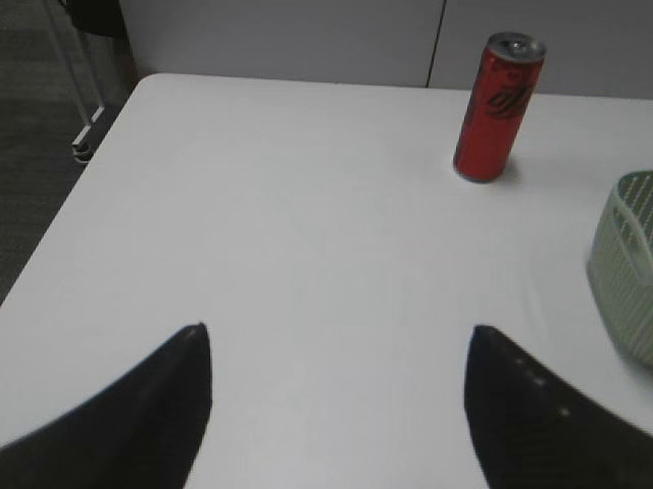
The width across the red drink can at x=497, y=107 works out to 5.3 cm.
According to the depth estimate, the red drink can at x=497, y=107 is 47.6 cm from the camera.
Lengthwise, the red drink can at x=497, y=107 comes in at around 14.8 cm.
